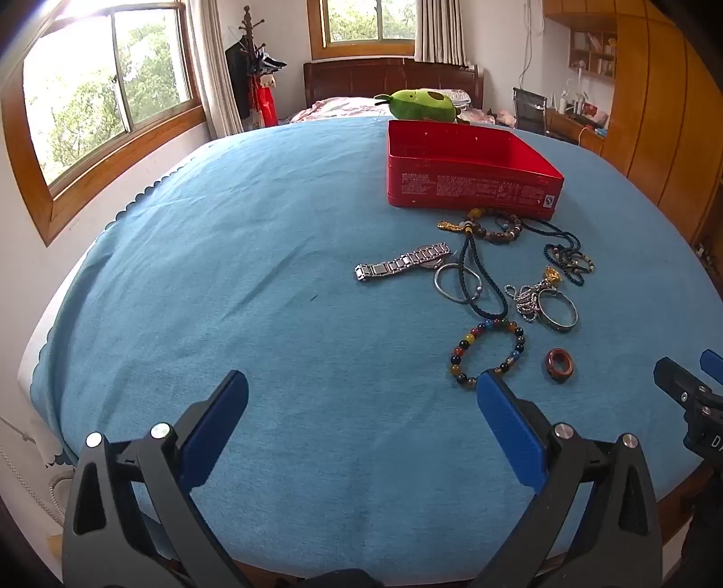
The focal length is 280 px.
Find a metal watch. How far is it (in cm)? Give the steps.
Position in the image: (401, 263)
Edge pixels: (354, 272), (453, 252)
Apparent size = √((453 − 354)² + (272 − 252)²) = 101 px
Actual size ≈ 10.4 cm
Depth = focal length × actual size ÷ apparent size = 280 × 10.4 ÷ 101 = 28.8 cm
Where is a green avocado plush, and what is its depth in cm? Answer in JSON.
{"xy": [423, 105], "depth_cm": 58.3}
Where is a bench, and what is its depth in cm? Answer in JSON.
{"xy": [253, 272], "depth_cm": 27.8}
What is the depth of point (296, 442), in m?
0.168
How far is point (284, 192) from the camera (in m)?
0.396
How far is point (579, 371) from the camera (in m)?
0.183
